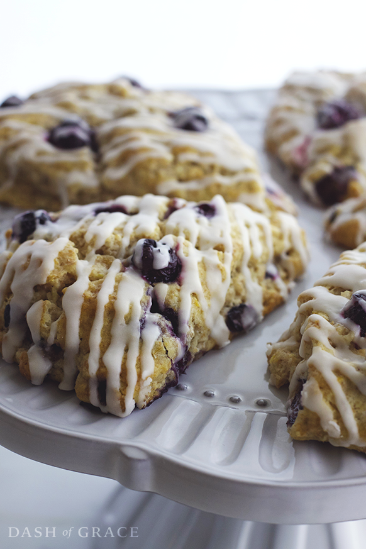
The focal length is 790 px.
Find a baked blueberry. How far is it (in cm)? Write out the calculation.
Location: (73, 135)
Opposite edges: (49, 133), (95, 137)
Apparent size = sqrt((95 - 49)**2 + (137 - 133)**2) = 46 px
True size ~ 1.4 cm
Depth = focal length * true size / apparent size = 790 * 1.4 / 46 = 24.0 cm
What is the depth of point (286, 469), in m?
0.158
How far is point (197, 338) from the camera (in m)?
0.183
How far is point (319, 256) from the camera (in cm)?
22.7
